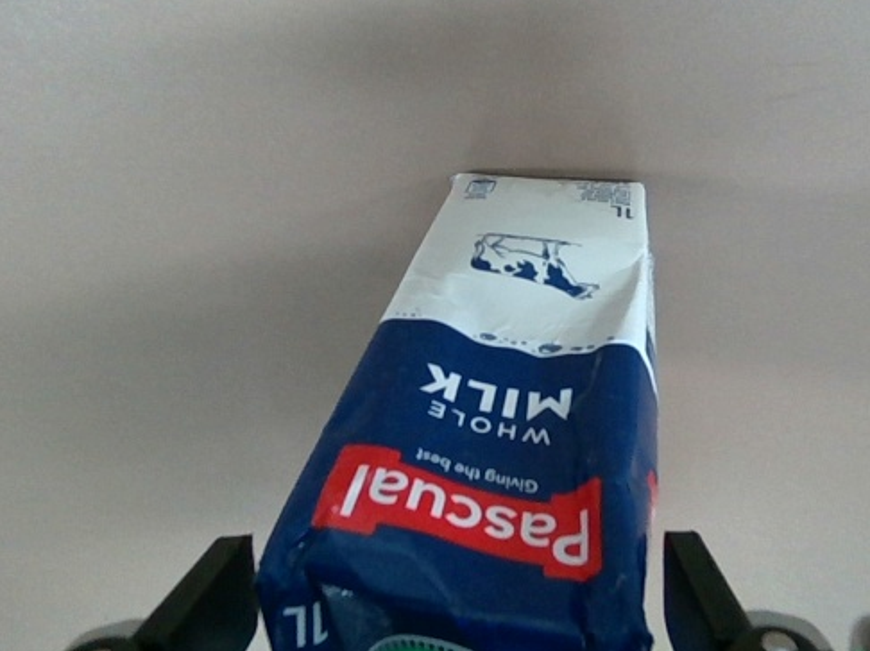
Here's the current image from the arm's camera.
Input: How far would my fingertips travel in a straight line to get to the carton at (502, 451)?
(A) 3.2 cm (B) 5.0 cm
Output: A
